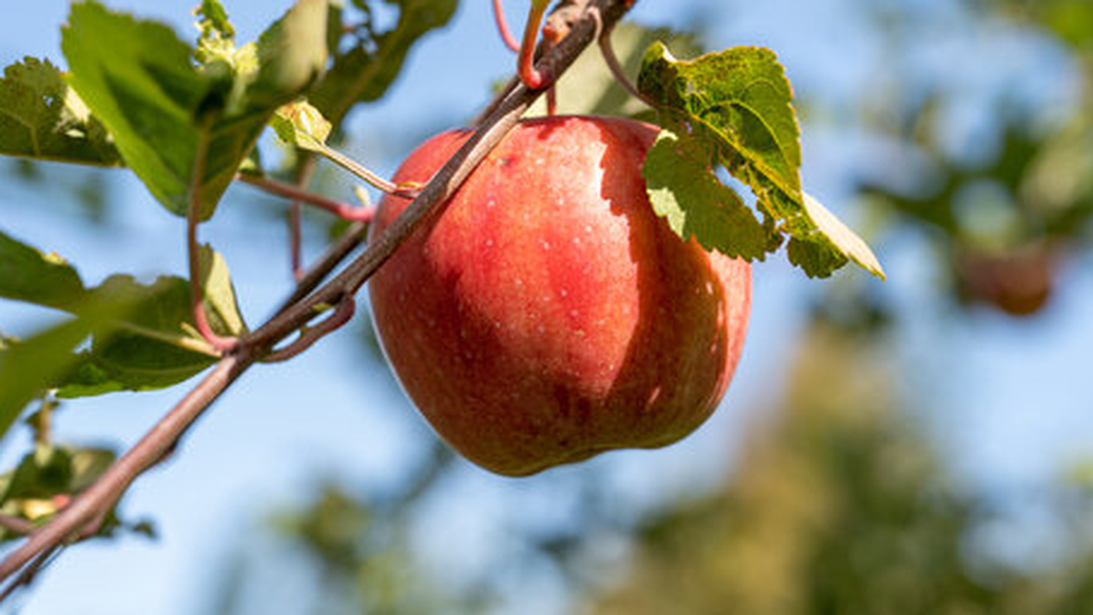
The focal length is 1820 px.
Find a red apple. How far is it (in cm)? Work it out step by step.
Position in the image: (553, 301)
Edge pixels: (380, 205), (721, 397)
Size in pixels = sqrt((721 - 380)^2 + (397 - 205)^2) = 391 px
Physical size ≈ 8.4 cm
Depth = focal length * physical size / size in pixels = 1820 * 8.4 / 391 = 39.1 cm
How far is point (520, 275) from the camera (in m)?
0.384
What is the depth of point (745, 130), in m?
0.359
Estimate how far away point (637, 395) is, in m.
0.394
